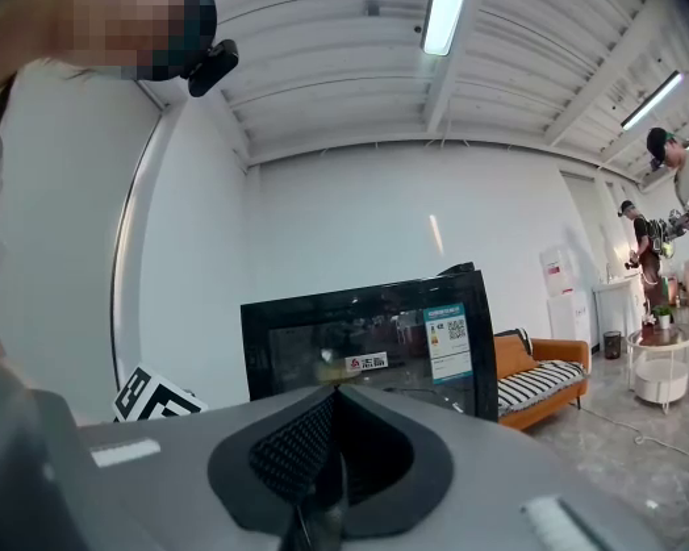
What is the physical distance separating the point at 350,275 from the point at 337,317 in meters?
1.378

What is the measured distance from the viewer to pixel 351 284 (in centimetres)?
164.9

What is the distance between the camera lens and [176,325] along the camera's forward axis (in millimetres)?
813

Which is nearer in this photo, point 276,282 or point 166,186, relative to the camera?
point 166,186

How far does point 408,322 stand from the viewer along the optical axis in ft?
0.916

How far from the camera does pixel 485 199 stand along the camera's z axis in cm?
173.4

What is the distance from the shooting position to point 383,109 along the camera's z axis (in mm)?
1666

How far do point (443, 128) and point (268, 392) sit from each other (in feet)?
8.385

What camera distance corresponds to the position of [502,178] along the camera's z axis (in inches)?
69.90

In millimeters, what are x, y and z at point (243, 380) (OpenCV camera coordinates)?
(-761, 792, 1283)

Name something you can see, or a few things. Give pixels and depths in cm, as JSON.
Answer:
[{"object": "fridge", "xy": [366, 341], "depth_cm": 28.0}]

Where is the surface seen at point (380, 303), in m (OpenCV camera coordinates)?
(0.053, 0.040, 0.288)

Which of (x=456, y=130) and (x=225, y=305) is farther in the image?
(x=456, y=130)

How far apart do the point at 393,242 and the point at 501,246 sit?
1.070 m

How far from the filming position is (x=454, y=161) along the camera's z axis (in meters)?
1.850

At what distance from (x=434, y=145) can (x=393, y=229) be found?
119.2cm

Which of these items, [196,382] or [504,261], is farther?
[504,261]

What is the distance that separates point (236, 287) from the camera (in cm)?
146.9
